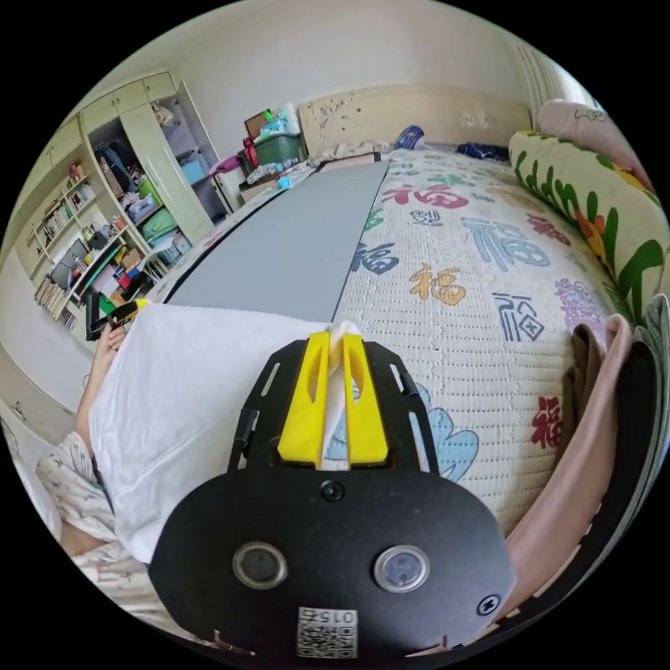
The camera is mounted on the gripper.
1. What's the 3D distance the surface at (311,519) to the surface at (412,500) in centimeters?
2.8 centimetres
2. How far off is the surface at (265,505) from the surface at (402,490) in centimeters?
3.8 centimetres
3. please estimate depth for the surface at (311,519)
Use centimeters.
3.8 centimetres
4. Camera distance of the surface at (402,490) in centimeters?
4.4 centimetres
5. how far the surface at (257,484) from the surface at (390,484)
Use centimeters.
3.8 centimetres
